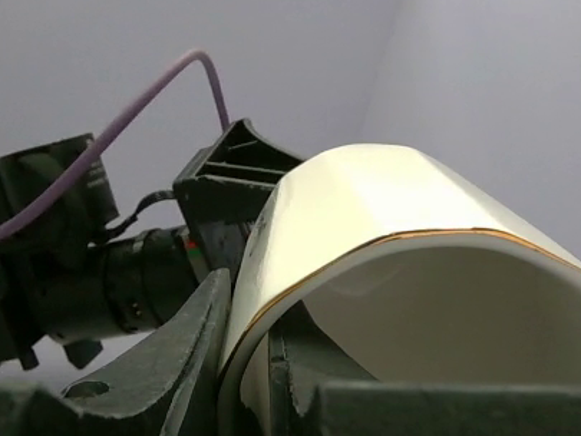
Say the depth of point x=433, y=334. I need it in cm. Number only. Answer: 16.7
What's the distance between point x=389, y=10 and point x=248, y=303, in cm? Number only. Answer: 84.7
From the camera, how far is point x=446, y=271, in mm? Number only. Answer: 163
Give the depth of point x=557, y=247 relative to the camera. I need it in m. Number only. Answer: 0.107
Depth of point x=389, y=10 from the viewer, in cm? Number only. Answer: 87.3
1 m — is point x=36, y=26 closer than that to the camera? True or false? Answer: True.
